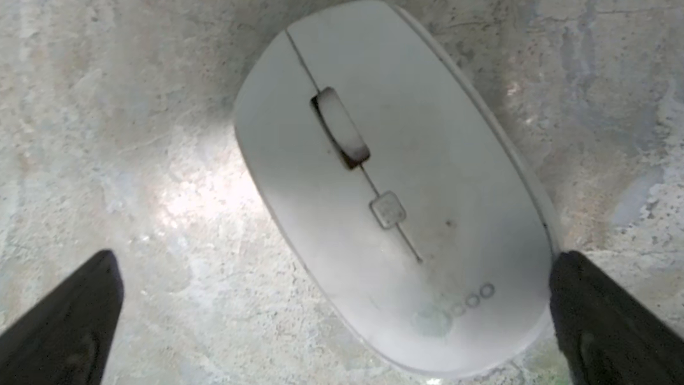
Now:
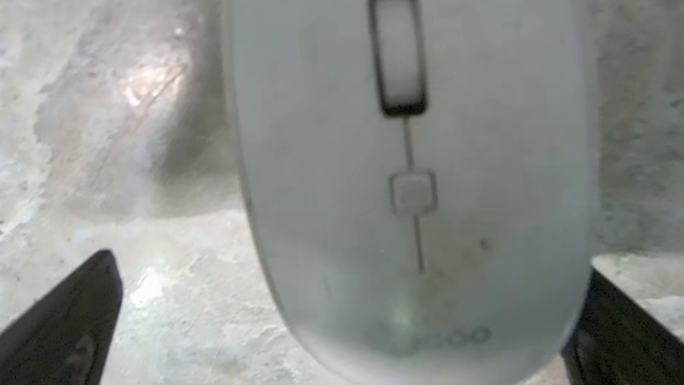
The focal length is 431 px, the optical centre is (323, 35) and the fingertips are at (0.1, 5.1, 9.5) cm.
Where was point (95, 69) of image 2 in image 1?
[19, 253]
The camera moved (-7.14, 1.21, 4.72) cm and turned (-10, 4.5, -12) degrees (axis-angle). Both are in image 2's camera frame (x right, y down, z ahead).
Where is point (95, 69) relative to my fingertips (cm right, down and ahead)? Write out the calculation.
In image 1: (19, 253)
Lens distortion: small
Without the rotation = (19, 253) rotated by (10, -4.5, 12) degrees = (-47, 107)
Disparity in x = -47 - 95 = -142 px
Pixels from centre = -47 - 323 = -370 px
Depth = (focal length * move right - pixels from centre * move ahead) / disparity = (431 * (-7.14) - (-370) * 4.72) / (-142) = (-3077.34 - (-1746.4)) / (-142) = -1330.94 / (-142) = 9.4 cm
Right of the camera = (x - centre x) * depth / focal length = (95 - 323) * 9.4 / 431 = -5.0 cm
Down from the camera = (y - centre y) * depth / focal length = (69 - 35) * 9.4 / 431 = 0.7 cm
From the fingertips = (right, down, depth) - fingertips = (-5.0, 0.7, 9.4) - (0.1, 5.1, 9.5) = (-5.1, -4.4, -0.1) cm
Is that point where the fingertips would close? no
